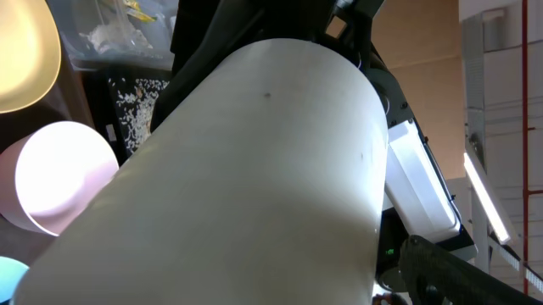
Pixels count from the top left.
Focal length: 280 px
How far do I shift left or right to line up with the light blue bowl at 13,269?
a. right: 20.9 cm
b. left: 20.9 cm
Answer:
b.
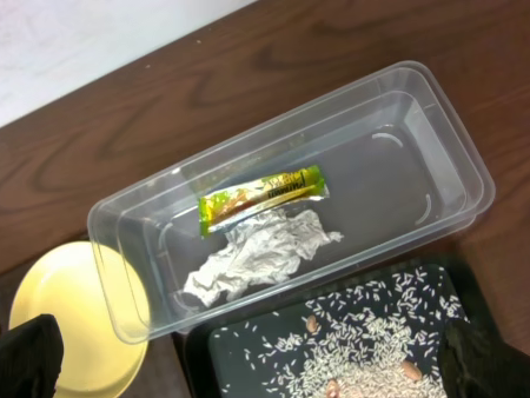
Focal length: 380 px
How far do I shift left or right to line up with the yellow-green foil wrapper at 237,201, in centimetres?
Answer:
left: 1.0 cm
